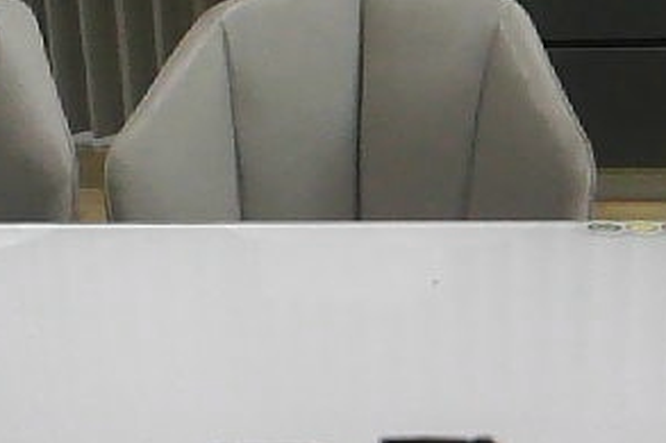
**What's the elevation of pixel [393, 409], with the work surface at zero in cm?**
0.0 cm

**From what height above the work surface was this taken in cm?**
27.9 cm

